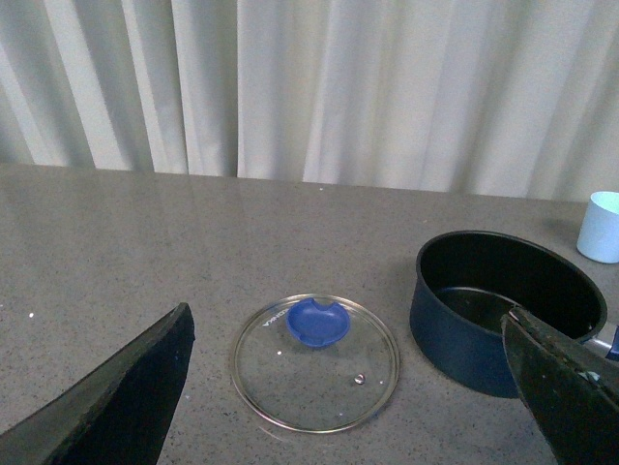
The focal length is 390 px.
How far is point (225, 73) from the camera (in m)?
0.660
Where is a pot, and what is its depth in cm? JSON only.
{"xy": [476, 275], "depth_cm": 46.8}
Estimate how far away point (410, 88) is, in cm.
63.1
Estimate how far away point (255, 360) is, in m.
0.384
